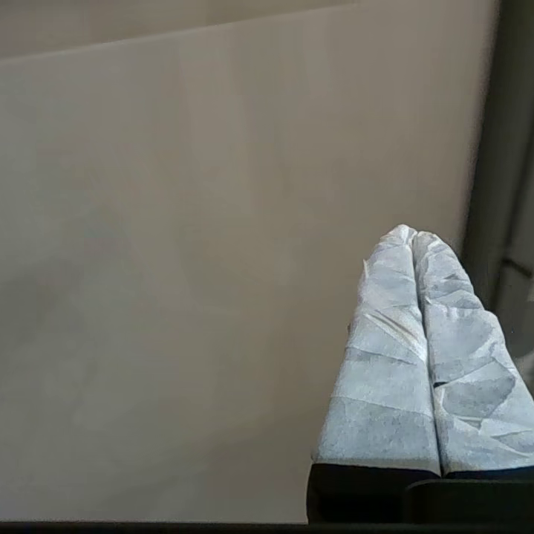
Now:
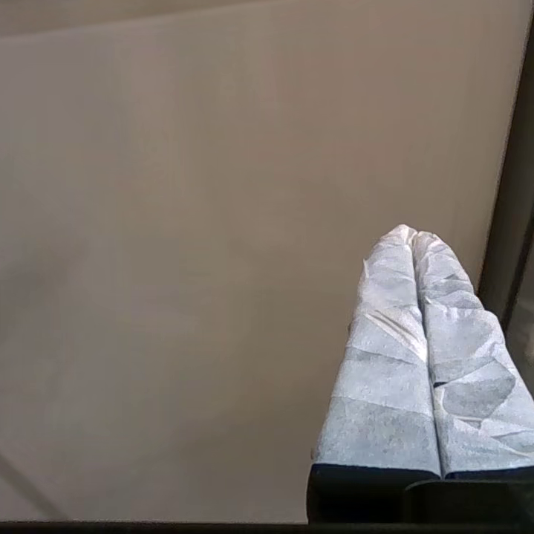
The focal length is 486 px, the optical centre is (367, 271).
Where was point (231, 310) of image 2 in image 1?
[143, 382]
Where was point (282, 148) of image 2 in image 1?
[184, 205]
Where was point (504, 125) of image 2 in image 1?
[465, 161]
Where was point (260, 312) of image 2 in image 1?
[181, 380]
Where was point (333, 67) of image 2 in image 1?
[240, 110]
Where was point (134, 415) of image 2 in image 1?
[32, 503]
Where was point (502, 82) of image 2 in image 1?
[459, 114]
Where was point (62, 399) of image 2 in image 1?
out of view
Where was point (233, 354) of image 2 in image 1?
[153, 426]
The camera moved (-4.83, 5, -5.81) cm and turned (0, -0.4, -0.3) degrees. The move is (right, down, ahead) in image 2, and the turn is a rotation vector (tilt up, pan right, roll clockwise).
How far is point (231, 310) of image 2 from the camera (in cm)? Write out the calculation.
Same point in image 1: (143, 382)
Lens distortion: small
Corrected for the turn = (143, 382) rotated by (0, 0.4, 0.3) degrees = (147, 380)
Shift in x = 147 - 231 = -84 px
Pixels from centre = 147 - 367 = -220 px
Depth = (focal length * move right - pixels from centre * move ahead) / shift = (486 * (-4.83) - (-220) * (-5.81)) / (-84) = (-2347.38 - 1278.2) / (-84) = -3625.58 / (-84) = 43.2 cm
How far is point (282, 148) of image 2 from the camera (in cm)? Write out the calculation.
Same point in image 1: (184, 205)
Lens distortion: small
Corrected for the turn = (184, 205) rotated by (0, 0.4, 0.3) degrees = (188, 204)
Shift in x = 188 - 282 = -94 px
Pixels from centre = 188 - 367 = -179 px
Depth = (focal length * move right - pixels from centre * move ahead) / shift = (486 * (-4.83) - (-179) * (-5.81)) / (-94) = (-2347.38 - 1039.99) / (-94) = -3387.37 / (-94) = 36.0 cm
